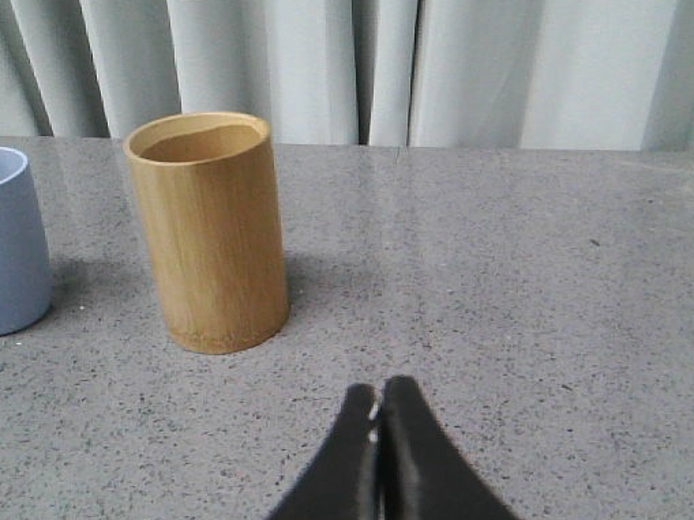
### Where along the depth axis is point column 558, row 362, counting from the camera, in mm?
399 millimetres

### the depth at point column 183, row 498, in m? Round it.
0.33 metres

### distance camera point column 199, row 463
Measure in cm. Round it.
35 centimetres

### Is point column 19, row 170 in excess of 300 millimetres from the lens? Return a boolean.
True

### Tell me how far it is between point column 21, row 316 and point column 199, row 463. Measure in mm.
177 millimetres

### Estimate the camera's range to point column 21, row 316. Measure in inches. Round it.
17 inches

